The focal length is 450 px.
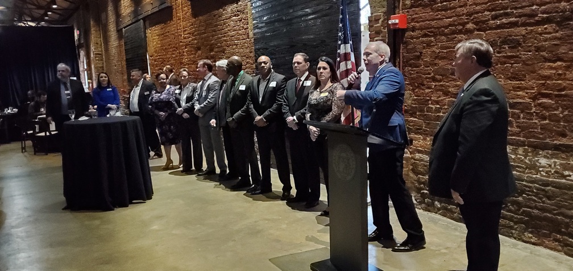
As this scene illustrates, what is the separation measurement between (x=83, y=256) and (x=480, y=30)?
362cm

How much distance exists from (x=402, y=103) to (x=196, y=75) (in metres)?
6.30

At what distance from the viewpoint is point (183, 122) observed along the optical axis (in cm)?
629

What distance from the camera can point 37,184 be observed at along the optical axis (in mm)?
6301

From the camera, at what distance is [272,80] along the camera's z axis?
15.9 feet

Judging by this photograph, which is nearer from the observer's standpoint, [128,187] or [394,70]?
[394,70]

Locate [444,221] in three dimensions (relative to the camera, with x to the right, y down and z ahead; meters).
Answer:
(1.39, 0.76, 3.95)

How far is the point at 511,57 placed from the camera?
10.9 ft

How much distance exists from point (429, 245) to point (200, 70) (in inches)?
148

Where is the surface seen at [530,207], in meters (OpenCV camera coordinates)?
(1.83, 0.54, 3.36)

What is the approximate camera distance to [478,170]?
7.43 ft

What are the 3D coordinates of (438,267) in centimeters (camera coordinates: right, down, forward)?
(103, 89, 303)

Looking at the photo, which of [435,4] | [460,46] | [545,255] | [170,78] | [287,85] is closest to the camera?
[460,46]

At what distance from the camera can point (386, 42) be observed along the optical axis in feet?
14.1

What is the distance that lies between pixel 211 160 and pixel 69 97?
2.99 metres

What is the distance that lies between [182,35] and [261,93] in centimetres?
518

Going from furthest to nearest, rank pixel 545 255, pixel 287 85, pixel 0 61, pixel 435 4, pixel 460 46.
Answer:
pixel 0 61, pixel 287 85, pixel 435 4, pixel 545 255, pixel 460 46

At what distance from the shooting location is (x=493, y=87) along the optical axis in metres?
2.22

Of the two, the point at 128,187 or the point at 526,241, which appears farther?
the point at 128,187

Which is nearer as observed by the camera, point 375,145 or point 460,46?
point 460,46

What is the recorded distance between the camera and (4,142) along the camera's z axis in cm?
1128

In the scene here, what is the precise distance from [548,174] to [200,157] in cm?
450

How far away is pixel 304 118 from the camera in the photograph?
4273 mm
